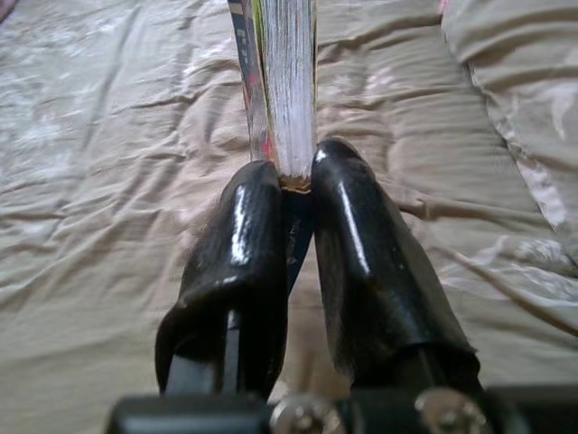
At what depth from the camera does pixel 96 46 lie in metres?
0.731

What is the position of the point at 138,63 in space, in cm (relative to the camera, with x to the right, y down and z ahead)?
(-27.4, -28.1, 66.1)

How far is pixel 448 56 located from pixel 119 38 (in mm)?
634

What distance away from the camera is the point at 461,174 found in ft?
1.297

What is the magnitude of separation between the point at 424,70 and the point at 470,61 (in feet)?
0.241

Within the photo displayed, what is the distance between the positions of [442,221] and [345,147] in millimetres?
309

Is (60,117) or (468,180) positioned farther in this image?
(60,117)

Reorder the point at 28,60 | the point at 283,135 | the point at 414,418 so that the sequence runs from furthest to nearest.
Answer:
the point at 28,60
the point at 283,135
the point at 414,418

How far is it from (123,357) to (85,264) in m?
0.129

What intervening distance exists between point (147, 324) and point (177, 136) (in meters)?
0.279

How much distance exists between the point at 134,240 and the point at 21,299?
13.3cm

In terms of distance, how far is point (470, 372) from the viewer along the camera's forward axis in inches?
2.81

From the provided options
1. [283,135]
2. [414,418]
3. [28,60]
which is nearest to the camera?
[414,418]

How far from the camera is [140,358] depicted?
1.091ft

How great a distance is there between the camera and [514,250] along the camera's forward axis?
325 millimetres

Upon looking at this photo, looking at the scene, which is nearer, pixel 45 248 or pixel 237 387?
pixel 237 387

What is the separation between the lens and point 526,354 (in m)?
0.280

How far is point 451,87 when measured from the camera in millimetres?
483

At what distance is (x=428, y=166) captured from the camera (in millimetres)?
412

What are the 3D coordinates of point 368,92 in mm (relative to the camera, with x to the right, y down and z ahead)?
(118, -176, 512)

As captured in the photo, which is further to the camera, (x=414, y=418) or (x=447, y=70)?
(x=447, y=70)

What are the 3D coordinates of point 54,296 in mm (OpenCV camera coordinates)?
(-252, 88, 388)

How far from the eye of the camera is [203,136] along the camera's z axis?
508 millimetres
